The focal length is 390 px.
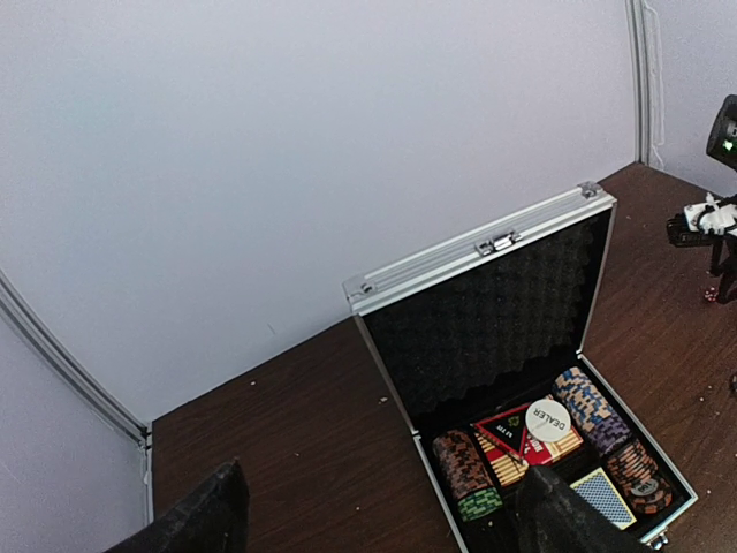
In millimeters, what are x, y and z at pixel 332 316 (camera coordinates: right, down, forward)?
(-74, 45, 618)

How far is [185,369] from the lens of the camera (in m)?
0.551

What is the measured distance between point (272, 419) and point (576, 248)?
42.2 centimetres

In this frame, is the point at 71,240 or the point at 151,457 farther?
the point at 151,457

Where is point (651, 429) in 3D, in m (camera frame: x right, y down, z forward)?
(0.285, 0.147, 0.318)

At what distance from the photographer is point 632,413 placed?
0.340 m

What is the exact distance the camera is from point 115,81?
33.2 cm

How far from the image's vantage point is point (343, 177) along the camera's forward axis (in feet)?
1.692

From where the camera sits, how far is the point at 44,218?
36.1cm

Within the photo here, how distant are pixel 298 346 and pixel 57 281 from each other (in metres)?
0.379

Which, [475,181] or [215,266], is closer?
[215,266]

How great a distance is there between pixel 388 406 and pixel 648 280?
1.337ft

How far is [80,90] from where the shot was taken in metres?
0.316

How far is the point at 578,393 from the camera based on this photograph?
34.1cm

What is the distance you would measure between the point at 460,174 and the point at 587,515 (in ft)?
1.894

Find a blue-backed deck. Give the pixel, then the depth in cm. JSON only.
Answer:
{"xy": [603, 495], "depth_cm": 27.0}

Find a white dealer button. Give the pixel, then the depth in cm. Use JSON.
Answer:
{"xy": [548, 421], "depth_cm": 34.0}

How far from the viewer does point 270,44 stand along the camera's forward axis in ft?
1.276

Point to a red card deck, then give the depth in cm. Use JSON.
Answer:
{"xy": [518, 449], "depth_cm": 33.0}

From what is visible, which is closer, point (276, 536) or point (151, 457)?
point (276, 536)
